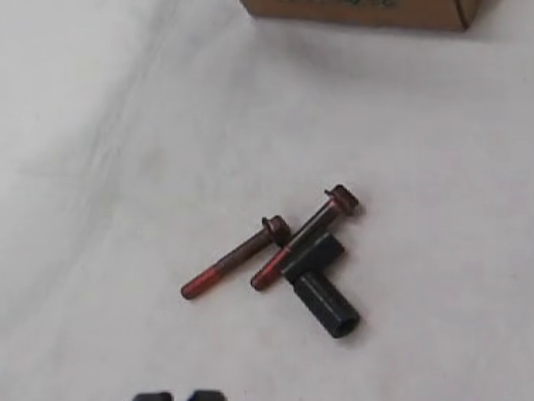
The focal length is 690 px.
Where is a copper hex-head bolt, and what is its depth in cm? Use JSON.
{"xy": [275, 231], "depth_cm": 38.8}
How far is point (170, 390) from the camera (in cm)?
39.7
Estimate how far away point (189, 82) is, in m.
0.493
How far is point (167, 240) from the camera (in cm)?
44.4
